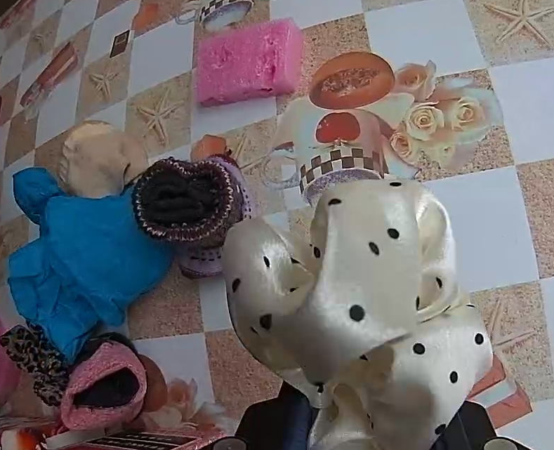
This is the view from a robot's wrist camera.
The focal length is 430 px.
How distant is the point at (225, 147) from the point at (157, 100) in centimeters? 8.2
Report the depth value at the point at (486, 174). (Unit: centimeters) 20.8
For my depth test, please say which of the point at (157, 100) and the point at (479, 440) is the farther object. point at (157, 100)
Depth to the point at (88, 404), please. (Unit: centimeters) 23.0
which is nearer, the point at (491, 389) or the point at (225, 147) point at (491, 389)
I need the actual distance from the point at (491, 389) to the point at (88, 404), not the on-screen one. (Unit: centimeters) 23.0
Length of the straight line joining the point at (486, 174) and the point at (479, 440) in centimeters? 16.7
